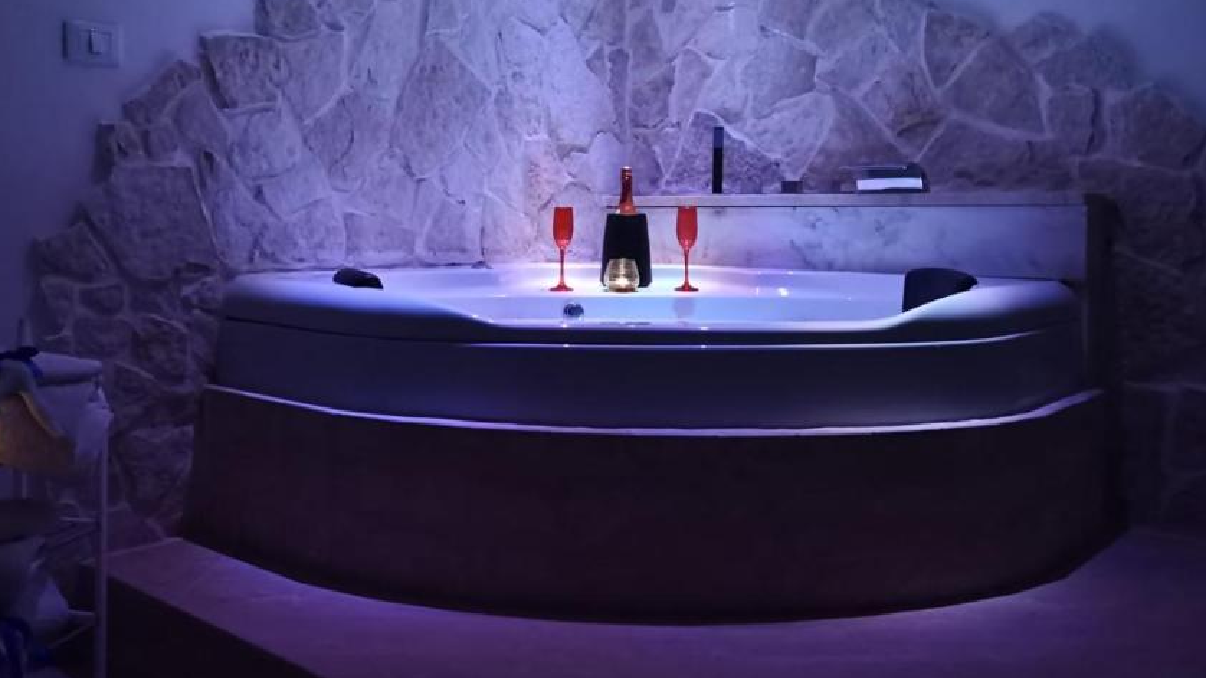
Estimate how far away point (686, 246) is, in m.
2.867
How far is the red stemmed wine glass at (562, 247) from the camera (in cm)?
284.8
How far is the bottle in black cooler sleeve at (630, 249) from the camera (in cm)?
286.3
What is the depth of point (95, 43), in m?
2.145
